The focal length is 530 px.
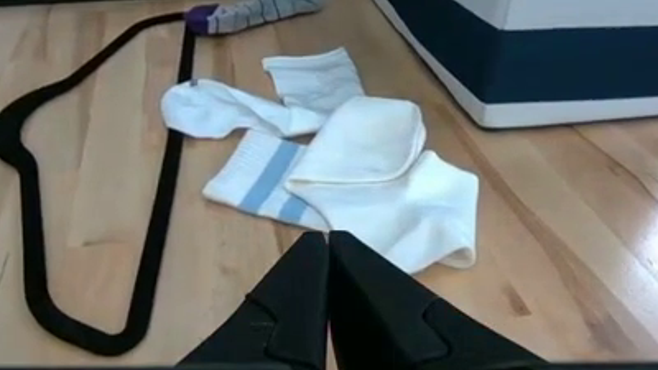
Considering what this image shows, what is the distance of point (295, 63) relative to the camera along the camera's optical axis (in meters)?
0.514

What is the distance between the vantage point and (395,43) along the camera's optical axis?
1.881ft

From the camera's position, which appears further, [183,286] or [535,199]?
[535,199]

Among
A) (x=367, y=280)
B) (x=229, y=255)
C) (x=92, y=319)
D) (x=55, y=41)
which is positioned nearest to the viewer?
(x=367, y=280)

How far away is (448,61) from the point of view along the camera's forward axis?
0.474 metres

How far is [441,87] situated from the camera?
1.659ft

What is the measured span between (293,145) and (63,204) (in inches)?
6.65

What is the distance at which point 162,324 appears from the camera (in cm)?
28.5

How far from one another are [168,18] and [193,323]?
0.416 meters

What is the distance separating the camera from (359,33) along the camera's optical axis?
58.8 cm

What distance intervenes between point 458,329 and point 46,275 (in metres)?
0.301

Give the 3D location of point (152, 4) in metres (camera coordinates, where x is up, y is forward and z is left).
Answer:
(0.219, 0.625, 0.214)

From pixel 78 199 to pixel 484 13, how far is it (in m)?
0.320

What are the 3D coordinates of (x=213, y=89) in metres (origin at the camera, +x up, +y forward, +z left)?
(0.082, 0.451, 0.100)

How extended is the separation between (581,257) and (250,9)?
414 mm

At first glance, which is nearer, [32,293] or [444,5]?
[32,293]

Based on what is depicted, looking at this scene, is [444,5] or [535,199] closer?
[535,199]

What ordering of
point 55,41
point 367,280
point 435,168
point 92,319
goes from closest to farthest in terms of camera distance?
1. point 367,280
2. point 92,319
3. point 435,168
4. point 55,41

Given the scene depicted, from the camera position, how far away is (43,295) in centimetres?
29.1

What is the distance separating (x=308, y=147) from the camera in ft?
1.283

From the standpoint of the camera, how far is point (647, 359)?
11.55 inches

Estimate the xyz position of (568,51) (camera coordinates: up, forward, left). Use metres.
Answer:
(0.099, 0.407, -0.176)

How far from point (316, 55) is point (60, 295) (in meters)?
0.347
